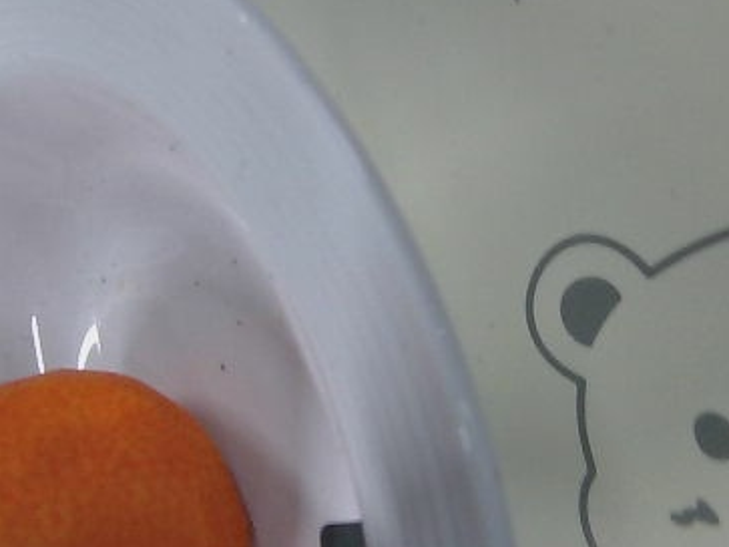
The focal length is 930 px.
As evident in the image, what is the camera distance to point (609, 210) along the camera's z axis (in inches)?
8.29

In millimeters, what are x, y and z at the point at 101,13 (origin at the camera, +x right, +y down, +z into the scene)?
(-43, -43, 150)

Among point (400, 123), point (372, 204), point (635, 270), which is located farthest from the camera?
point (400, 123)

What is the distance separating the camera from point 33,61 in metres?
0.175

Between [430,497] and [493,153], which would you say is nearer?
[430,497]

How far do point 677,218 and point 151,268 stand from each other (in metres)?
0.116

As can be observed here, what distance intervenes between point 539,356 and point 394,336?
0.389 feet

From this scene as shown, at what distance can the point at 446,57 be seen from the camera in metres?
0.232

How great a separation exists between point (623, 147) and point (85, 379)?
0.128 m

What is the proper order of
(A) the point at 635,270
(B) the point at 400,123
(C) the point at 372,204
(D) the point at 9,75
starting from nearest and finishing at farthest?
(C) the point at 372,204, (D) the point at 9,75, (A) the point at 635,270, (B) the point at 400,123

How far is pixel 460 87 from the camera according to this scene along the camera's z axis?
9.08 inches

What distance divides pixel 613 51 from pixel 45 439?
144 millimetres

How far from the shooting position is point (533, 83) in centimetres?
21.8

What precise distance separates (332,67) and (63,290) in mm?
94

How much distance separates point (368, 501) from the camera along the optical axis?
0.125 meters

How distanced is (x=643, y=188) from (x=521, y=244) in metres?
0.034

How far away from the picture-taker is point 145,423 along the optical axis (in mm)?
198

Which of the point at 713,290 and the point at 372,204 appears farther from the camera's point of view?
the point at 713,290

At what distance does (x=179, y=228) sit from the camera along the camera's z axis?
199 millimetres

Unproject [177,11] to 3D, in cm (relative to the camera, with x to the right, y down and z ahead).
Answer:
(-2.8, -3.9, 13.6)

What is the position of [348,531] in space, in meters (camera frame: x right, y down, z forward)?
(-0.003, 0.042, 0.154)

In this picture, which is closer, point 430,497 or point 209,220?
point 430,497

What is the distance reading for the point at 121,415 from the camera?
0.197 m
